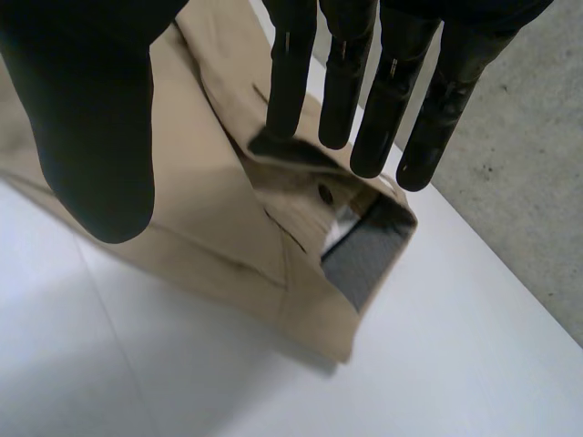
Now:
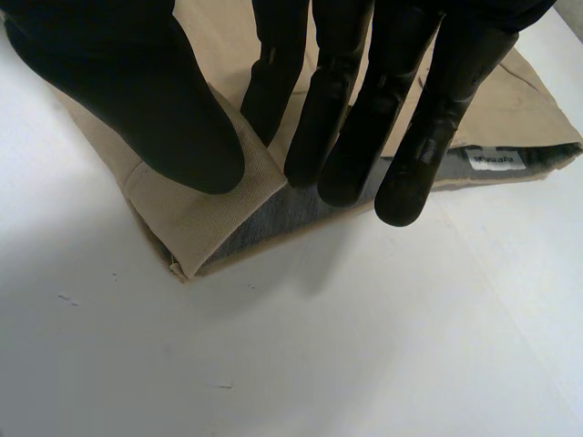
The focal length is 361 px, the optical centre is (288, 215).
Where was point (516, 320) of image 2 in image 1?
out of view
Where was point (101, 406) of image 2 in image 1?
out of view
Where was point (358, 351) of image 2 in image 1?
out of view
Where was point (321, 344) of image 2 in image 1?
out of view
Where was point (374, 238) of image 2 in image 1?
out of view
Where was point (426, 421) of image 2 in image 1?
out of view
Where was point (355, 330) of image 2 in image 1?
out of view
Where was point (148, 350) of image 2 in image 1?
out of view
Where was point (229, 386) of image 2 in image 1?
out of view
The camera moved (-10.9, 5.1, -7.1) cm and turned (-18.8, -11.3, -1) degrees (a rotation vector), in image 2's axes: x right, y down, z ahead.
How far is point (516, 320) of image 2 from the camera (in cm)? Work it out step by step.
In image 1: out of view, so can't triangulate
Depth by eye ≈ 21.1 cm
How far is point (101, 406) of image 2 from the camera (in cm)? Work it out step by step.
In image 1: out of view, so can't triangulate
Depth by eye ≈ 11.7 cm
